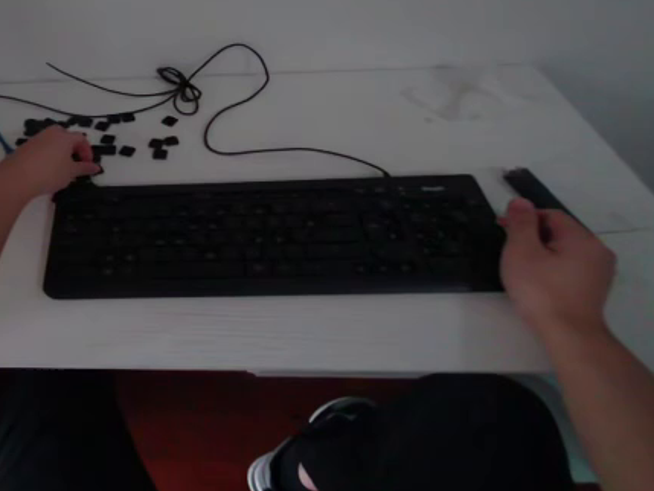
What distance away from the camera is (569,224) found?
48.8 centimetres

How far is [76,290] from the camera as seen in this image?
15.85 inches

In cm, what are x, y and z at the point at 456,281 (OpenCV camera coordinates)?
(10.1, 3.4, 49.5)

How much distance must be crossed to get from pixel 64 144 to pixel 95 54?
0.224 meters

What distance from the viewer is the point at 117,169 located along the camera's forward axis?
478mm

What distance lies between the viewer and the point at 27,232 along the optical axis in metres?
0.426

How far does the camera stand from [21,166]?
13.79 inches

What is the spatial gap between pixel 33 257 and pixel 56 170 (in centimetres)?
11.1

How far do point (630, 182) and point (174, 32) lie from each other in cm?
52.4

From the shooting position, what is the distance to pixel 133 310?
0.408 metres

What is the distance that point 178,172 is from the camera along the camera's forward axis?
19.18 inches

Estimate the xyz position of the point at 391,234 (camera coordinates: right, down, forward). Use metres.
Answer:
(0.055, -0.016, 0.499)

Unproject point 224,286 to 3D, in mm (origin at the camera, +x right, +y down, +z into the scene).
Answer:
(-88, 50, 441)

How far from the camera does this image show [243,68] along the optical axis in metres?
0.547

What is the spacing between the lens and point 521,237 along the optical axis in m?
0.478
